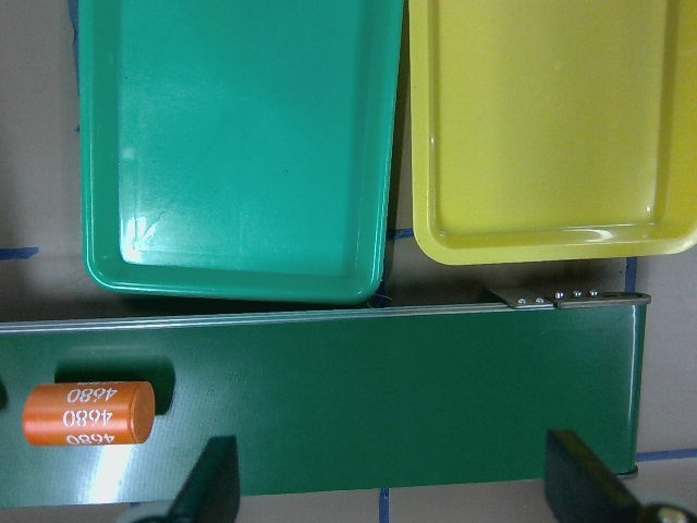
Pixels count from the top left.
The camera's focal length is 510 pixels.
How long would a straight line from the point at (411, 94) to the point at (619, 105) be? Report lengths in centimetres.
19.0 cm
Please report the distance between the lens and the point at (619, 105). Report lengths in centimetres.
44.1 cm
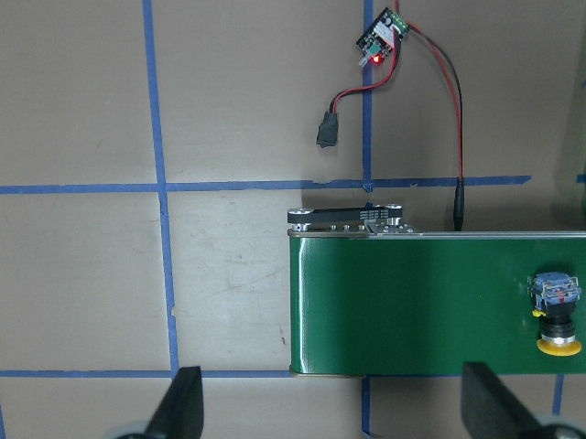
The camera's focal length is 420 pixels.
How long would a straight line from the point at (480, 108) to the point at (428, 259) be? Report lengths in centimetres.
18.3 cm
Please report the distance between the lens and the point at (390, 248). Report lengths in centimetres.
42.9 cm
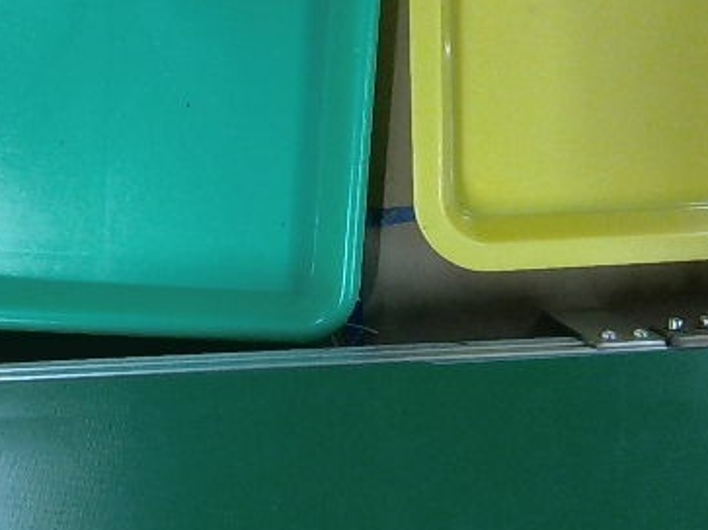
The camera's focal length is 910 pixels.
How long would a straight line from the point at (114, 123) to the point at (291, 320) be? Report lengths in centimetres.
12.9 cm
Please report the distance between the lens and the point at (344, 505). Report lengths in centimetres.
40.9 cm
